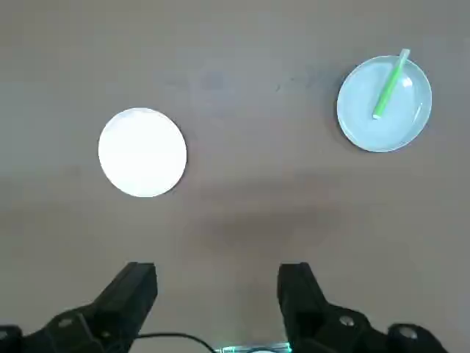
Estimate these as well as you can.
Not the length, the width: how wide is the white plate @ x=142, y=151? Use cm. 18.7 cm
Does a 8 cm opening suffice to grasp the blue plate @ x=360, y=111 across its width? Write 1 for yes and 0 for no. 0
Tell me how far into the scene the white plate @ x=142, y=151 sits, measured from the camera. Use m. 0.599 m
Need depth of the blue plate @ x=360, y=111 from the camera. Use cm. 57.0 cm
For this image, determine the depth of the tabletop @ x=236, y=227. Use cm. 62.6 cm
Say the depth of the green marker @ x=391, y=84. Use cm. 54.6 cm
